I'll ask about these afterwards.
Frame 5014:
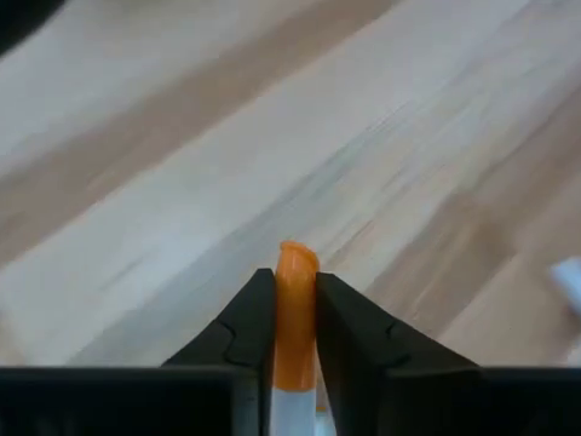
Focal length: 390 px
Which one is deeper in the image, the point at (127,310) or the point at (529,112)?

The farther one is the point at (529,112).

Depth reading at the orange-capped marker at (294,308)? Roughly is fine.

4 inches from the camera.

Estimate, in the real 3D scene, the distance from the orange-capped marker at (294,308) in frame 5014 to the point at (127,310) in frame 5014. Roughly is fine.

Best guess: 3 inches.

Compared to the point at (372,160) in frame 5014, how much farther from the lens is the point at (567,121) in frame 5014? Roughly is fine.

Something like 1 inch.

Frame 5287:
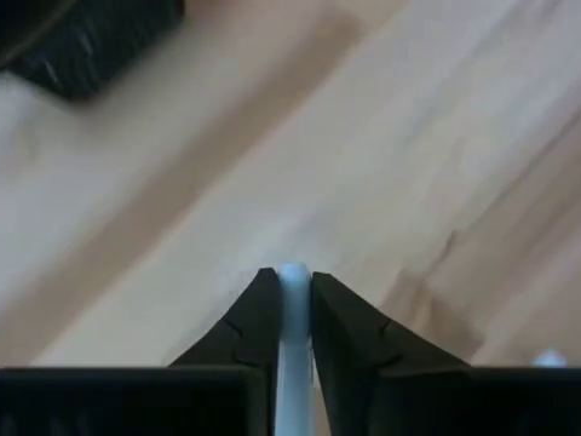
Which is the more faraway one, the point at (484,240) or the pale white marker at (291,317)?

The point at (484,240) is the farther one.

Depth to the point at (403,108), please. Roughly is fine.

About 8 inches.

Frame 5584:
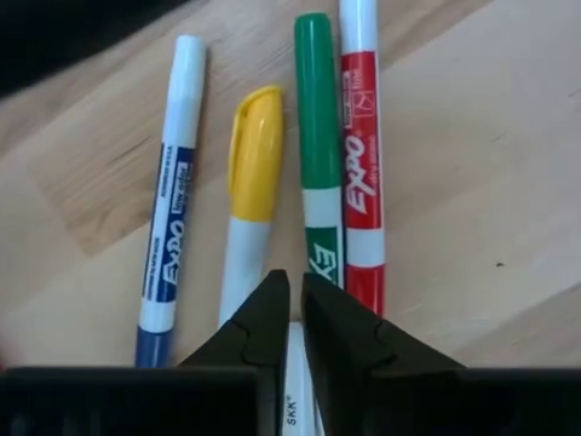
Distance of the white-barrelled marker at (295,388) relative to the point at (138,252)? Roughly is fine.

Straight line: 3 inches.

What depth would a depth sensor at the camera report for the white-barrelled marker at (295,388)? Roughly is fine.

Close to 5 inches.

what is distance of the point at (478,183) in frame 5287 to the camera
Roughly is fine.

Around 7 inches.

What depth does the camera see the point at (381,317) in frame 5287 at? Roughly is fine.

3 inches.

